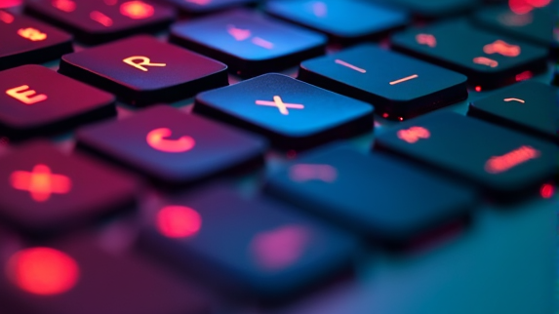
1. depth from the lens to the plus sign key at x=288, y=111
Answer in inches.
5.3 inches.
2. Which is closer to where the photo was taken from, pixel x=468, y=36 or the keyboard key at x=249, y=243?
The keyboard key at x=249, y=243.
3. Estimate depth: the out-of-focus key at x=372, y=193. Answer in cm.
11.9 centimeters.
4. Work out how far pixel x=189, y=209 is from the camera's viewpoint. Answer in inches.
4.5 inches.
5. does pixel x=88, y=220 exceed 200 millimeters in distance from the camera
No.
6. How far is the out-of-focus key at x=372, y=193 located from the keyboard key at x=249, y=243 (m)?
0.016 meters.
